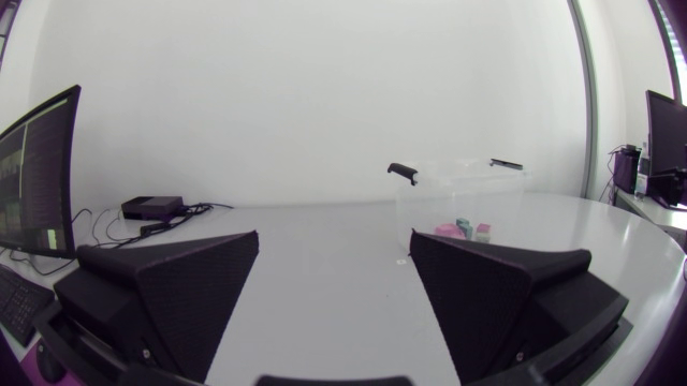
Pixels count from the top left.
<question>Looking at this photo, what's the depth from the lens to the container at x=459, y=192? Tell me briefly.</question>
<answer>Around 35.3 centimeters.</answer>
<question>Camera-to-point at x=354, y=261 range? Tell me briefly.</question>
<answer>Roughly 45.7 centimeters.</answer>
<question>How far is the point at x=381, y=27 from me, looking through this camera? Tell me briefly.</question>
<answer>About 69.7 centimeters from the camera.</answer>
